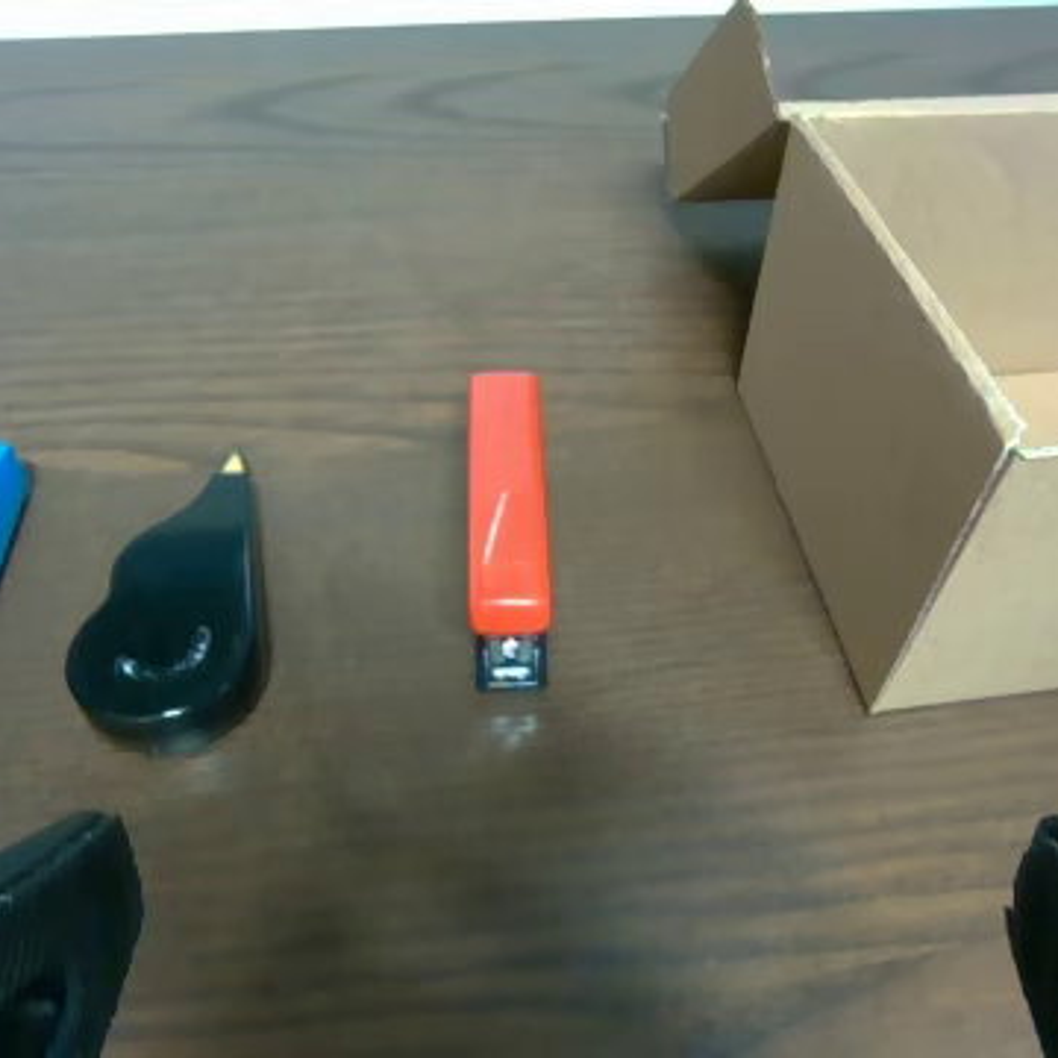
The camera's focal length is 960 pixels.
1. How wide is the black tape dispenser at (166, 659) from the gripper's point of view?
My estimate is 4.8 cm.
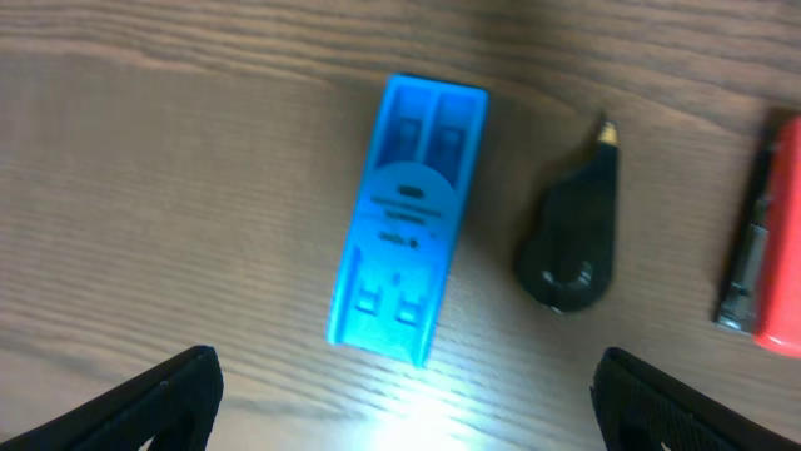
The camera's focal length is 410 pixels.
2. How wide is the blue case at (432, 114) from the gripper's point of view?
My estimate is 5.1 cm.
